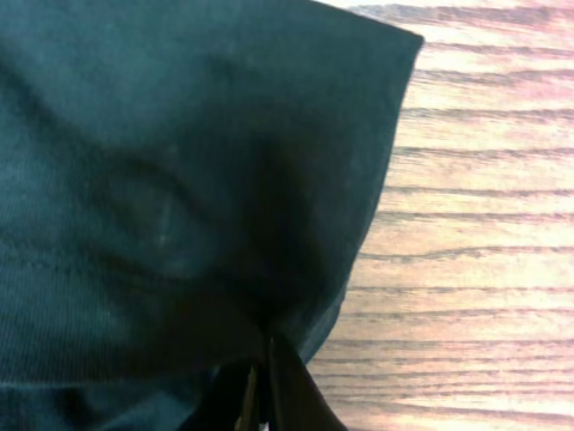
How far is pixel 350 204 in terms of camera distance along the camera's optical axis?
110 millimetres

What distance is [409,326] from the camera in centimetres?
12.1

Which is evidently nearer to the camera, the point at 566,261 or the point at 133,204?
the point at 133,204

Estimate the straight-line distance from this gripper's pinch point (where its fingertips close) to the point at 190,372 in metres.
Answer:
0.03

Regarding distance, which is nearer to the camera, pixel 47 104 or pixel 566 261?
pixel 47 104

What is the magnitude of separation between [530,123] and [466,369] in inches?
3.05

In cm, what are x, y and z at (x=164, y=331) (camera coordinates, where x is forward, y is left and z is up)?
(10.8, 3.5, -3.3)

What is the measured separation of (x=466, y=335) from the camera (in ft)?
0.41

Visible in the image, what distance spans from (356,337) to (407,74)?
0.08 metres

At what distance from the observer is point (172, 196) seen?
0.10 meters

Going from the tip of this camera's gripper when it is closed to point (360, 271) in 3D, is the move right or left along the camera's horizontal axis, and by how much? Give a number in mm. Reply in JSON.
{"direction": "right", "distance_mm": 28}

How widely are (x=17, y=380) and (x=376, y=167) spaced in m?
0.12

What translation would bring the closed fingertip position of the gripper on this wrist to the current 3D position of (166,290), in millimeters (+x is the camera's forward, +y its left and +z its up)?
(14, 28, 13)

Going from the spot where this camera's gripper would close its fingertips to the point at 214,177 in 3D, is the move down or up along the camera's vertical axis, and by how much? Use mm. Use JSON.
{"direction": "up", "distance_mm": 45}

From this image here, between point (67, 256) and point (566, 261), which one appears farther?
point (566, 261)

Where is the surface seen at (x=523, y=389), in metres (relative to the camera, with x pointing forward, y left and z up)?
(0.131, -0.077, -0.057)

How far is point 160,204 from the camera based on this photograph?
0.10 meters

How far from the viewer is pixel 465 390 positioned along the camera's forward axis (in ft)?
0.42

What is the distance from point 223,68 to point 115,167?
0.127ft

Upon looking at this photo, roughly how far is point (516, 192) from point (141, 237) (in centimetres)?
11.0

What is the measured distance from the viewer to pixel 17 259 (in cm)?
10.1

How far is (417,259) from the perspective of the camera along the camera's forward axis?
118 mm

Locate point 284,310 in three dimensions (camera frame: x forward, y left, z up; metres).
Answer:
(0.112, 0.001, -0.027)

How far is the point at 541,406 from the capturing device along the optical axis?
0.13m

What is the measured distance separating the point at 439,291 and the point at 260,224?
0.06m
